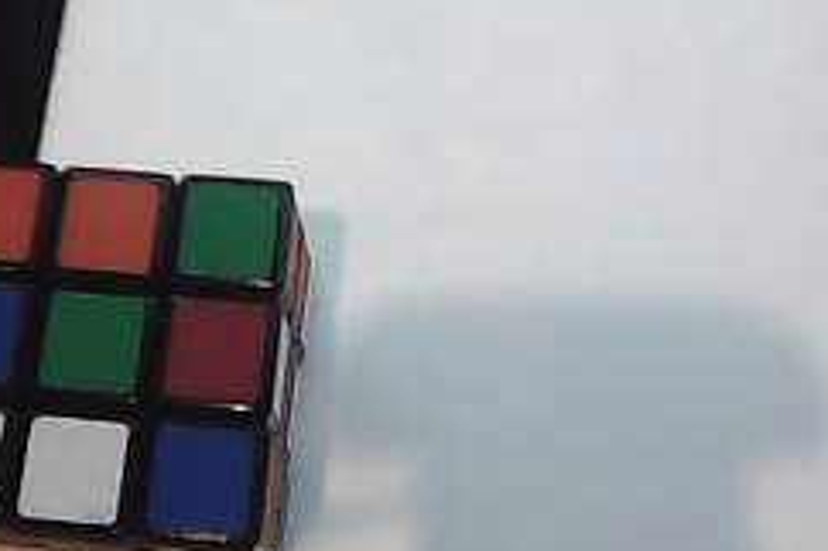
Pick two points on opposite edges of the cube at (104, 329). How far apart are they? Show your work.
True span ≈ 5.8 cm
Edge pixels: (80, 549), (122, 171)
Span in pixels = sqrt((122 - 80)^2 + (549 - 171)^2) = 380 px
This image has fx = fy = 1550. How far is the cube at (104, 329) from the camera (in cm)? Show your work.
Distance from the camera = focal length * true span / span in pixels = 1550 * 5.8 / 380 = 23.7 cm
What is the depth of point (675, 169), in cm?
30.4
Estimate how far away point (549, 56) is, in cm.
31.4
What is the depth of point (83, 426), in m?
0.23
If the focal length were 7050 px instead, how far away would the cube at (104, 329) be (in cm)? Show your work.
Distance from the camera = focal length * true span / span in pixels = 7050 * 5.8 / 380 = 107.6 cm
